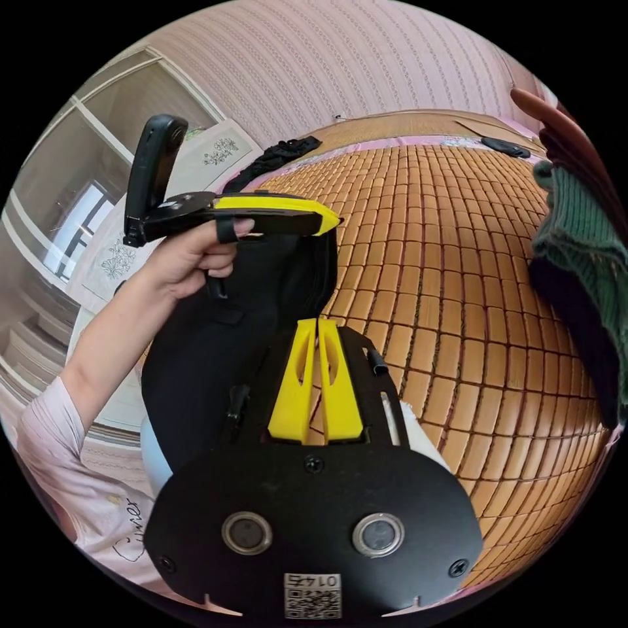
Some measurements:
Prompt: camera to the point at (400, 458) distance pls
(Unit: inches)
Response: Roughly 1.7 in from the viewpoint.

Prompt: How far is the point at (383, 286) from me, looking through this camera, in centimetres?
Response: Somewhere near 24.9 cm.

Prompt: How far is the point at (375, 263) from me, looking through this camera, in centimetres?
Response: I'd estimate 27.4 cm.

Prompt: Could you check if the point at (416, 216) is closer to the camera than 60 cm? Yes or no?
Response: yes

